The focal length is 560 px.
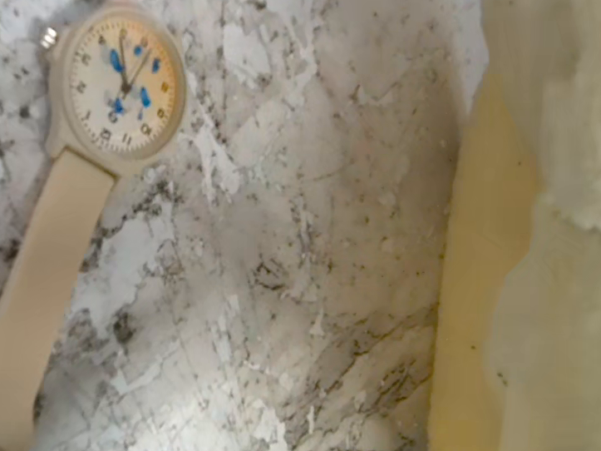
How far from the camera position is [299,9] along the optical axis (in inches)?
6.41

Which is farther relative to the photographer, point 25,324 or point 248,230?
point 248,230

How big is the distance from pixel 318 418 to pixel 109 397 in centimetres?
8.1

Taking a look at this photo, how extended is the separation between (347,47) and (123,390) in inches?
4.61

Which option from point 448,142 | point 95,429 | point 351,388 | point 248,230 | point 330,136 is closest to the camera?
point 95,429

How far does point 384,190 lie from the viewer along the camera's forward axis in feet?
0.671

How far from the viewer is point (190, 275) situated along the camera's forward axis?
142 mm

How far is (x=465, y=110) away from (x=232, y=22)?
0.414 ft

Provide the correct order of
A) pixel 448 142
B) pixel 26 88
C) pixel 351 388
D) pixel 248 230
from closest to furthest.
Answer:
pixel 26 88, pixel 248 230, pixel 351 388, pixel 448 142

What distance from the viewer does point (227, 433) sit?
0.158 m

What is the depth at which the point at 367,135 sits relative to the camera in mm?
194

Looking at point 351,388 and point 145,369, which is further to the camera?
point 351,388

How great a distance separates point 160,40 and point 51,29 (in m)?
0.027

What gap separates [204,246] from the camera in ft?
0.474

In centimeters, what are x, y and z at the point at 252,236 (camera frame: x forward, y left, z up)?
(15.7, 1.4, -0.3)

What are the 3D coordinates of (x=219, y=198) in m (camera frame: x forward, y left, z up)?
(0.147, 0.022, 0.007)

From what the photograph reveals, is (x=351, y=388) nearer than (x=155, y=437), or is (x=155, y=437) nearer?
(x=155, y=437)

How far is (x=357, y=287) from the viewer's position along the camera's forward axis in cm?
19.8

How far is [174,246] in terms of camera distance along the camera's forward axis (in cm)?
13.7

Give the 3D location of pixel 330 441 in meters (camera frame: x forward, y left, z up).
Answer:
(0.194, -0.007, -0.065)

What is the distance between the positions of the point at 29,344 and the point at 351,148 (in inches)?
4.60

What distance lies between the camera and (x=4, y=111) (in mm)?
100

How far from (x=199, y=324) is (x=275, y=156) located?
4.9cm
